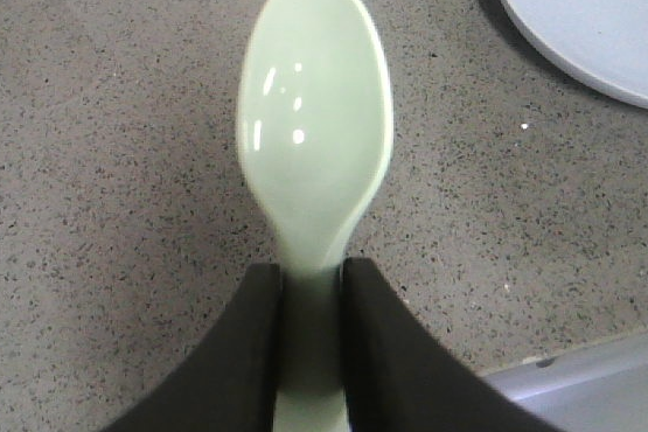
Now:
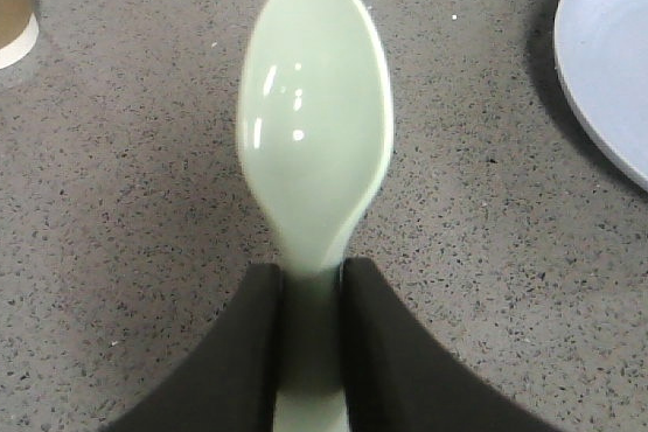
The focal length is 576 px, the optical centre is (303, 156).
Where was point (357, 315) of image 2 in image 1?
on the gripper
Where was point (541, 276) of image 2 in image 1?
[470, 145]
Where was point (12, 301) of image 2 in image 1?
[2, 166]
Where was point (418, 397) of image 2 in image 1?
on the gripper
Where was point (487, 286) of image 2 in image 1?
[422, 153]
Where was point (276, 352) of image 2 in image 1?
on the gripper
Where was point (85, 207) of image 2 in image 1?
[68, 92]
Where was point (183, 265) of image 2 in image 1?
[155, 138]
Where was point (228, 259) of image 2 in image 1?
[195, 133]
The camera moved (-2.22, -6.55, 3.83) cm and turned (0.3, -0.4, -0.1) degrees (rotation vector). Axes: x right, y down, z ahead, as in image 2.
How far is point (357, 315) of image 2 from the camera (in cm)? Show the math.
Same point in image 1: it moves with the camera, so can't triangulate
Depth by eye ~ 9.5 cm
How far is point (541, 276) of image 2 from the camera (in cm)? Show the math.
Same point in image 1: (470, 145)
Lens distortion: small
Corrected for the turn = (470, 145) rotated by (-0.3, 0.4, 0.1) degrees = (474, 148)
Parallax in y = 148 - 276 = -128 px
Pixels from centre = 148 - 156 = -8 px
Depth = (focal length * move down - pixels from centre * move ahead) / parallax = (576 * (-6.55) - (-8) * 3.83) / (-128) = (-3772.8 - (-30.64)) / (-128) = -3742.16 / (-128) = 29.2 cm
